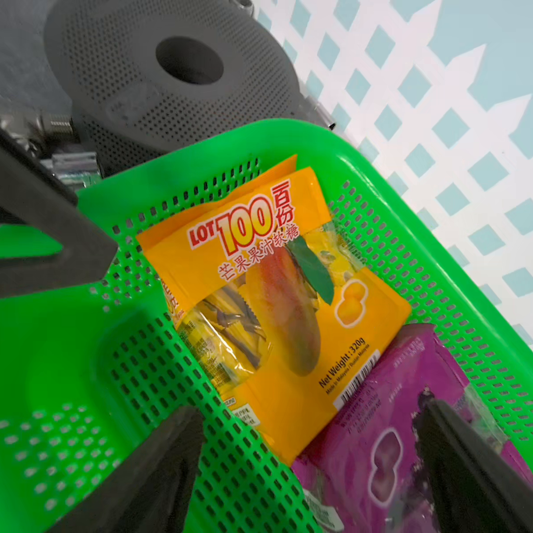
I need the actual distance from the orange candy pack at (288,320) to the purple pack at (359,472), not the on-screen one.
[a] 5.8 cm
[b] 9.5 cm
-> b
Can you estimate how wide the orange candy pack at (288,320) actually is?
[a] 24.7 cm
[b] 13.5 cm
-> b
